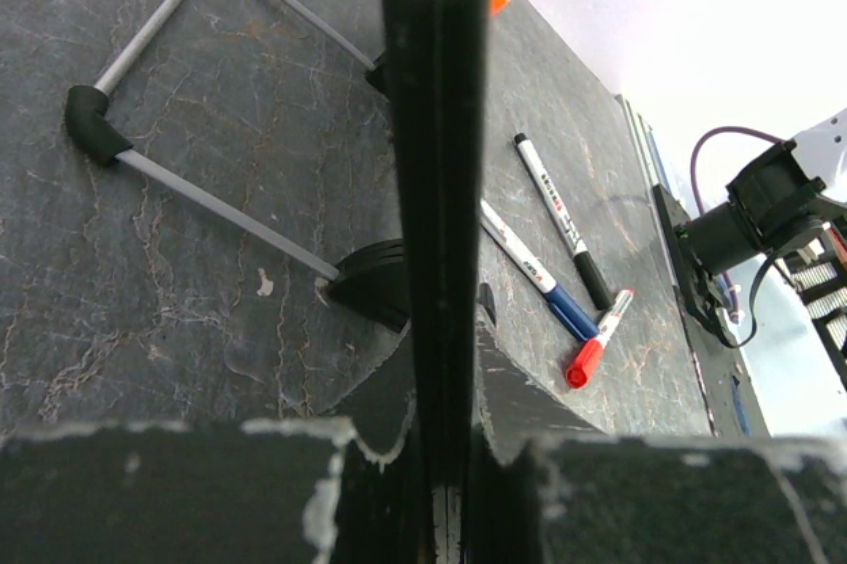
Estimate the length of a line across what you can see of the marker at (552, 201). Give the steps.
Actual size ≈ 14.0 cm
Edges: (517, 134), (607, 307)
Size in the image = sqrt((607 - 517)^2 + (307 - 134)^2) = 195 px
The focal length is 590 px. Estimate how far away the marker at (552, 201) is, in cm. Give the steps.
Distance = focal length * actual size / size in the image = 590 * 14.0 / 195 = 42.4 cm
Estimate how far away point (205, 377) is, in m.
0.168
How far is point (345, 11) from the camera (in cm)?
34.6
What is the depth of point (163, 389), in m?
0.158
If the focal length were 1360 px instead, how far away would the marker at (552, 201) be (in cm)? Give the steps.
Distance = focal length * actual size / size in the image = 1360 * 14.0 / 195 = 97.6 cm
